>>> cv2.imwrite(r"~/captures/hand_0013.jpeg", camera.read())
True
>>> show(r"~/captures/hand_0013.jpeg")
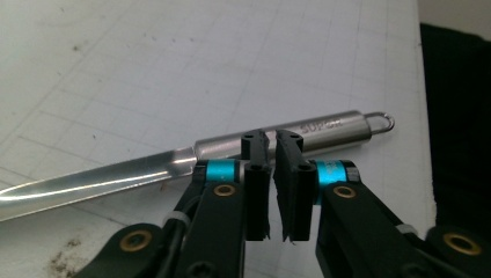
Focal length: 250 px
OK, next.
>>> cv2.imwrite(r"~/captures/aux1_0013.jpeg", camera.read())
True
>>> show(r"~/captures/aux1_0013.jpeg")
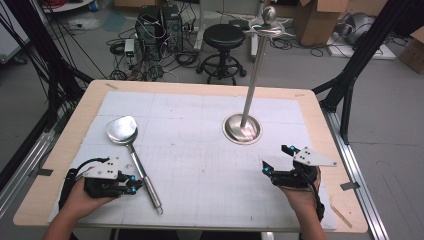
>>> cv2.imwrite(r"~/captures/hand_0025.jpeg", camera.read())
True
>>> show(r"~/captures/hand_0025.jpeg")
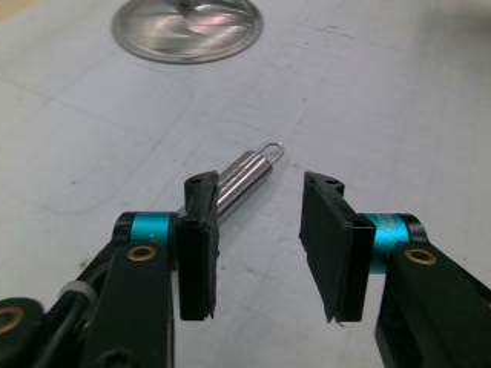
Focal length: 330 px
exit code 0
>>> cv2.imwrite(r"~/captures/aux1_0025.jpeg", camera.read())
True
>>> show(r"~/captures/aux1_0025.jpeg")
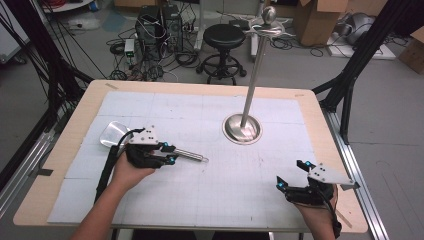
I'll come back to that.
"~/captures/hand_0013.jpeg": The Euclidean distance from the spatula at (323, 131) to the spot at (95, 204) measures 14 cm.
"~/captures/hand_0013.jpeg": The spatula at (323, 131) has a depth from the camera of 15 cm.
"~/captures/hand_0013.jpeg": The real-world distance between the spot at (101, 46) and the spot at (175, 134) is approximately 11 cm.
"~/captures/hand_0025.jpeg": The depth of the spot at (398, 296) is 7 cm.
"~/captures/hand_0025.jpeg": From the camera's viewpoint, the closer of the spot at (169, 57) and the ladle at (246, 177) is the ladle at (246, 177).
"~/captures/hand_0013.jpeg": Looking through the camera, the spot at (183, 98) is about 18 cm away.
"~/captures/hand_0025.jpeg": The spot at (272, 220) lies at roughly 20 cm from the camera.
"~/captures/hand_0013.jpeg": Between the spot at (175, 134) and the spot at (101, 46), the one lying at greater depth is the spot at (101, 46).
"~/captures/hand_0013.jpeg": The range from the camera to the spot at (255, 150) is 9 cm.
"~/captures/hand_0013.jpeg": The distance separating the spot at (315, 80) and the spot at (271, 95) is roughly 4 cm.
